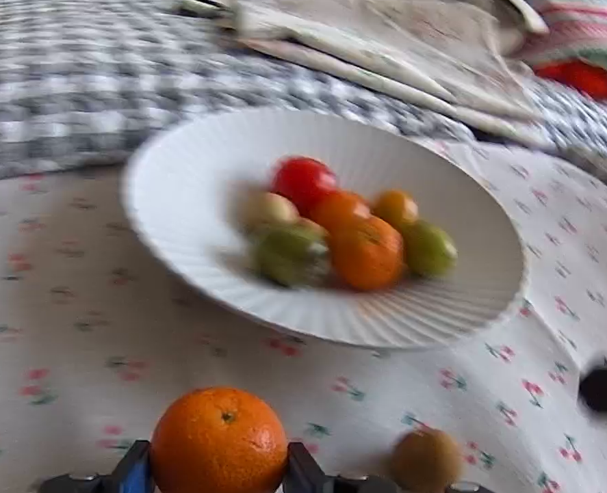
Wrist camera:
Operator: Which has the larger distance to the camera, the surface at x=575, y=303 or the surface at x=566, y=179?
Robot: surface at x=566, y=179
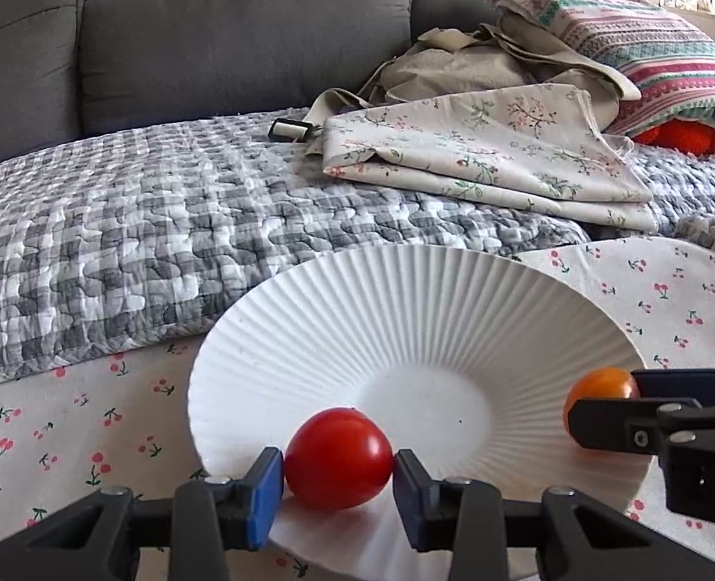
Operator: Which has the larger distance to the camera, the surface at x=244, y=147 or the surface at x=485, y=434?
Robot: surface at x=244, y=147
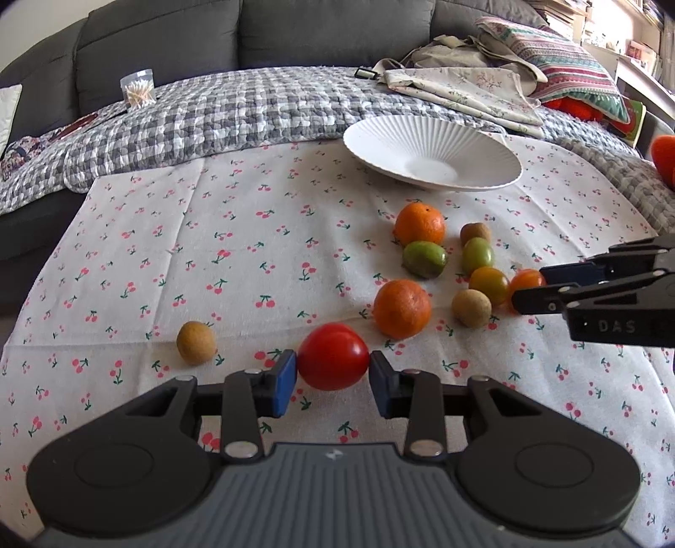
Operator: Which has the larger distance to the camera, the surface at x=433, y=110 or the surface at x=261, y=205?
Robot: surface at x=433, y=110
